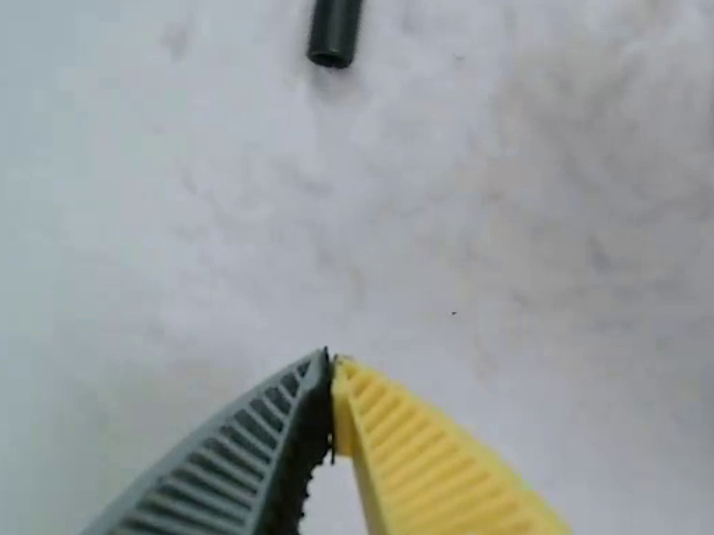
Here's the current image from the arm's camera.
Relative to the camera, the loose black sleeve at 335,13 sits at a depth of 22.1 centimetres.
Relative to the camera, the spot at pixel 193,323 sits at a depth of 24.5 centimetres.
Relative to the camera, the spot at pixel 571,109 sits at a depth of 21.1 centimetres.
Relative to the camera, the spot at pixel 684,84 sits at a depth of 20.2 centimetres.
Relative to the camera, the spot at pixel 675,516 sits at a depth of 19.5 centimetres.
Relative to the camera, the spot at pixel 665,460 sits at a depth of 19.7 centimetres.
